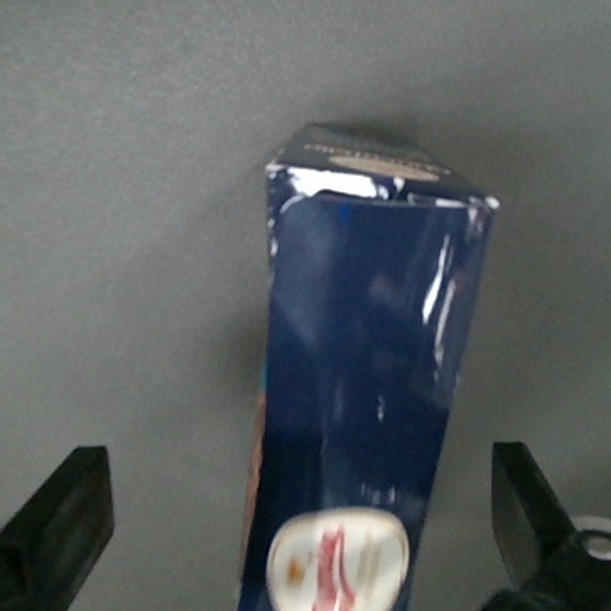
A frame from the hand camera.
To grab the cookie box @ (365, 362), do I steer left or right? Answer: right
